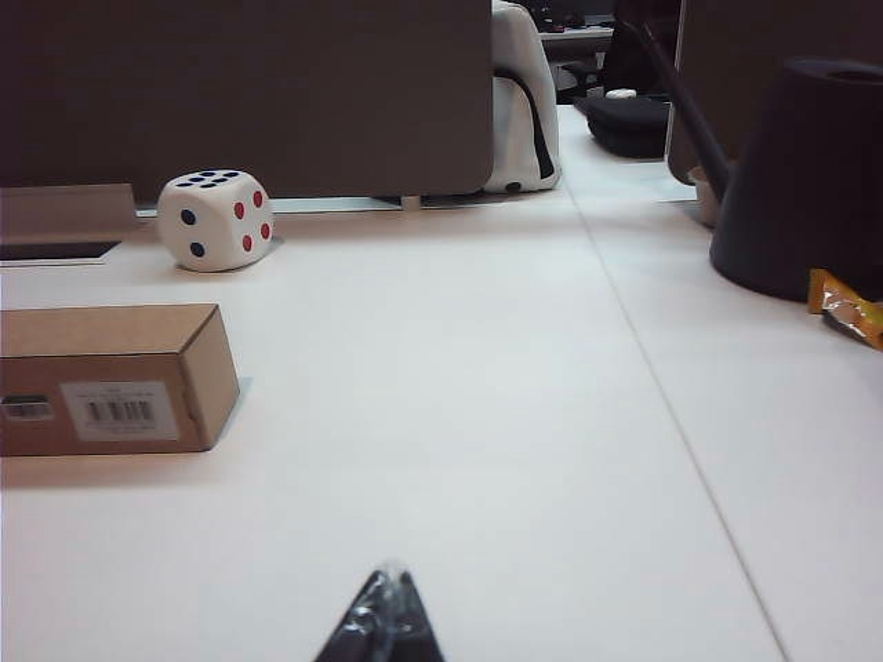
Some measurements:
**Question:** Estimate depth: the box @ (x=135, y=378).
**Answer:** 35.0 cm

**Question:** Which way must you shift to be aligned with the box @ (x=135, y=378): left or right?
**Answer:** left

